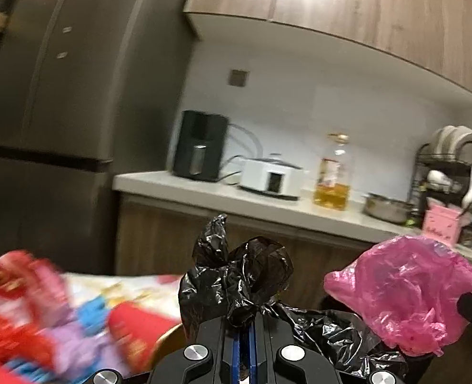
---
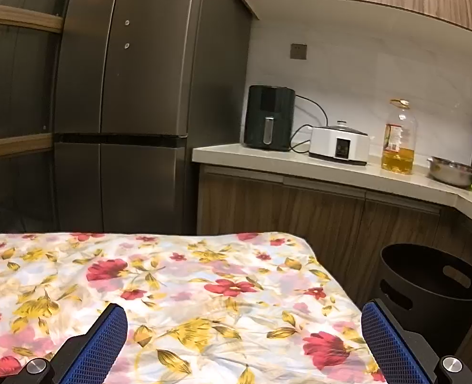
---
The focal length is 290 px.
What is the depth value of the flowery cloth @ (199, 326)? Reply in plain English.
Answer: The depth of the flowery cloth @ (199, 326) is 0.334 metres.
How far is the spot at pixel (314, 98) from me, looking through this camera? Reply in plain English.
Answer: Measured from the camera, the spot at pixel (314, 98) is 1.432 metres away.
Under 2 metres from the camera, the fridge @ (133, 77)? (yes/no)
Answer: yes
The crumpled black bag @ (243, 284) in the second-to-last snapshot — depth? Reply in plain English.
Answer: Seen from the camera, the crumpled black bag @ (243, 284) in the second-to-last snapshot lies at a depth of 0.119 metres.
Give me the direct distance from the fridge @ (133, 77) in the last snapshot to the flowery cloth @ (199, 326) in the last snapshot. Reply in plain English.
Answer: From the fridge @ (133, 77) in the last snapshot to the flowery cloth @ (199, 326) in the last snapshot it is 0.921 metres.
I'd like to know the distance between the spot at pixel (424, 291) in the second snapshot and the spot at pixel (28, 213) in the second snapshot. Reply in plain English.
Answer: The actual distance between the spot at pixel (424, 291) in the second snapshot and the spot at pixel (28, 213) in the second snapshot is close to 1.533 metres.
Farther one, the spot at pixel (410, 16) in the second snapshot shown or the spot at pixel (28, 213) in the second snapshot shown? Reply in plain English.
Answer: Of the spot at pixel (410, 16) in the second snapshot shown and the spot at pixel (28, 213) in the second snapshot shown, the more distant from the viewpoint is the spot at pixel (28, 213) in the second snapshot shown.
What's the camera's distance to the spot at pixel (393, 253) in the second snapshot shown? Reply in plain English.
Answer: Looking through the camera, the spot at pixel (393, 253) in the second snapshot shown is about 0.504 metres away.
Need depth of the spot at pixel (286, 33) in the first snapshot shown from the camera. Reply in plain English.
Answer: The distance from the camera to the spot at pixel (286, 33) in the first snapshot shown comes out to 1.145 metres.
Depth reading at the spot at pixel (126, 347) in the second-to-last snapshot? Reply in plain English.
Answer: The spot at pixel (126, 347) in the second-to-last snapshot appears at a camera distance of 0.236 metres.
